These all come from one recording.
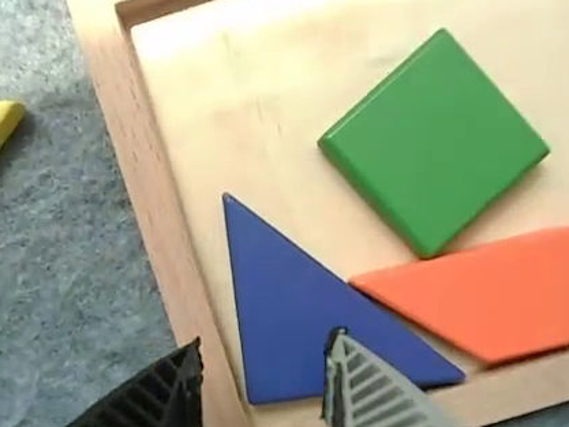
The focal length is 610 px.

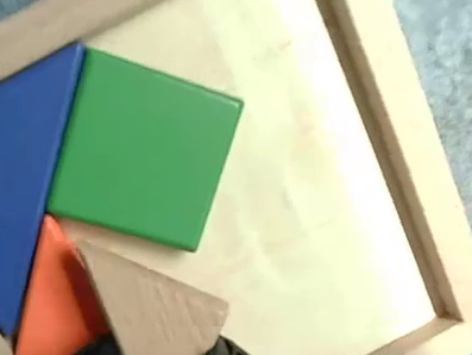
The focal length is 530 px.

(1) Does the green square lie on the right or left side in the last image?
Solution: left
